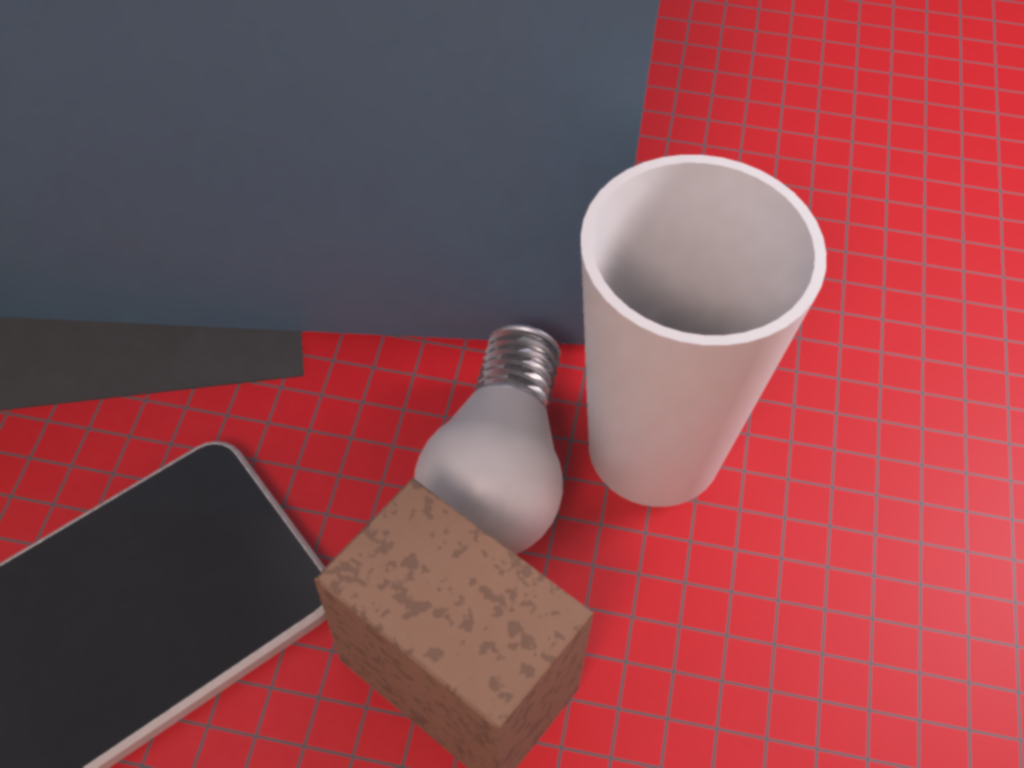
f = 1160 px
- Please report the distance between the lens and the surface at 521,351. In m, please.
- around 0.39 m
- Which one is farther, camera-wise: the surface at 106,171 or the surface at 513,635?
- the surface at 106,171
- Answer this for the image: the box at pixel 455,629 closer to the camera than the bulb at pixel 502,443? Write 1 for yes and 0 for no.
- 1
